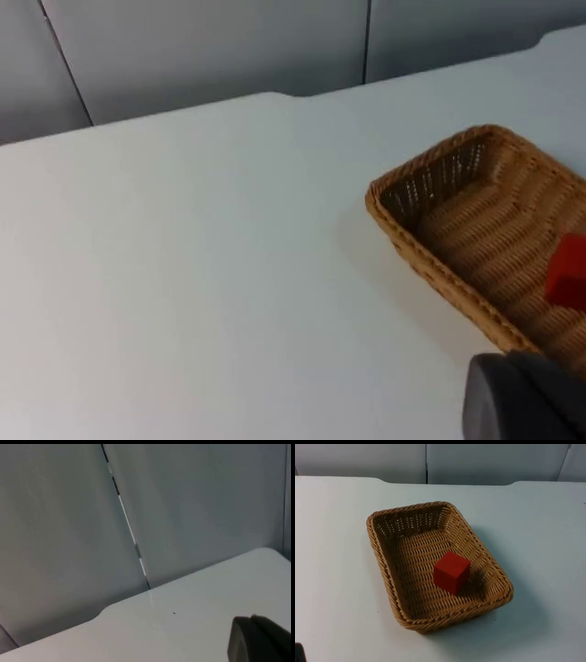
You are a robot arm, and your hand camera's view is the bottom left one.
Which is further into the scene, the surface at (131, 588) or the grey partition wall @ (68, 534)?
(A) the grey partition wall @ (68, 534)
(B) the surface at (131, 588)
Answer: B
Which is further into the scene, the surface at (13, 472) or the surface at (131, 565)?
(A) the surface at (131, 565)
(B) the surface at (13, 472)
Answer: A
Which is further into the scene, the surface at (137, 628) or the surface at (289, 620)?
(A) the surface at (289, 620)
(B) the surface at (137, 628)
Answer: B
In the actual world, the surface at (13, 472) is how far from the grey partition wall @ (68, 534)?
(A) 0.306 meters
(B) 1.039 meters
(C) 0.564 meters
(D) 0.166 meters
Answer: D
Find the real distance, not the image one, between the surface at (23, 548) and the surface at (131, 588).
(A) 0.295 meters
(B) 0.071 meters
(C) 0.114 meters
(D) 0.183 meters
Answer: A
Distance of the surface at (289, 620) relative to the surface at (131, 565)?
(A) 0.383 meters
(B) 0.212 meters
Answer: A
